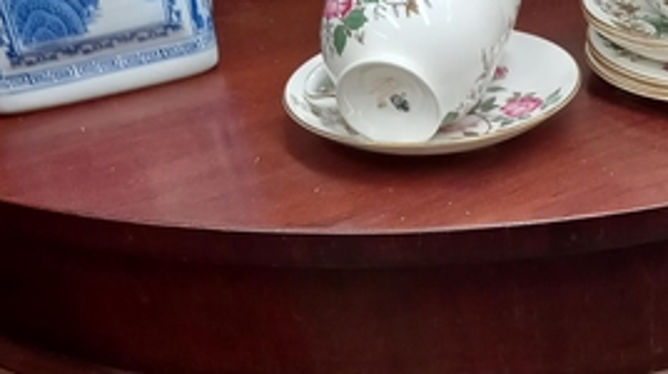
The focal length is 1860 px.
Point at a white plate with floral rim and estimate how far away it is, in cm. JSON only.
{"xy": [484, 125], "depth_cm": 100.0}
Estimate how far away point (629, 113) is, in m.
1.04
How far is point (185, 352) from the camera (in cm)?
100.9
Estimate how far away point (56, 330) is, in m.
1.04
